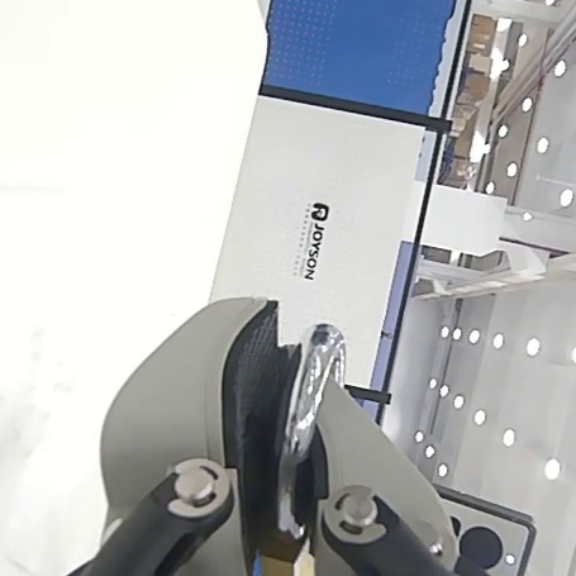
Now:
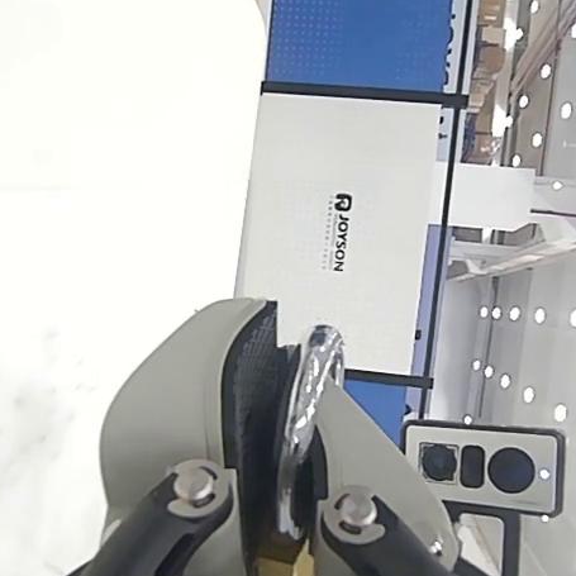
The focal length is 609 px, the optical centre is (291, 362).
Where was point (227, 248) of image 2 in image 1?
[208, 252]
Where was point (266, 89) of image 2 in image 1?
[262, 92]
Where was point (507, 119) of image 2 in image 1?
[485, 146]
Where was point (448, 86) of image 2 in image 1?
[433, 109]
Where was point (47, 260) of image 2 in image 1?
[41, 259]
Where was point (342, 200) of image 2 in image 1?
[319, 210]
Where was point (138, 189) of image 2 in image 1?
[133, 193]
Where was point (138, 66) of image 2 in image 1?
[146, 73]
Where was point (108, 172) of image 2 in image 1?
[107, 176]
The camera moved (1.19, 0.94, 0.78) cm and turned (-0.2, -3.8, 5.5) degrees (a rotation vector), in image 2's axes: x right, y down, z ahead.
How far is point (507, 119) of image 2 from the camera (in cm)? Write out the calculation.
Same point in image 1: (485, 146)
Lens distortion: small
Corrected for the turn = (485, 146) rotated by (0.2, 3.8, -5.5) degrees = (508, 119)
Shift in x = 508 - 507 = 1 px, too small to triangulate
Depth ≈ 801.9 cm
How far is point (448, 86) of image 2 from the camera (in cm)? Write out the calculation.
Same point in image 1: (433, 109)
Lens distortion: small
Corrected for the turn = (433, 109) rotated by (0.2, 3.8, -5.5) degrees = (451, 88)
Shift in x = 451 - 448 = 3 px, too small to triangulate
Depth ≈ 300.3 cm
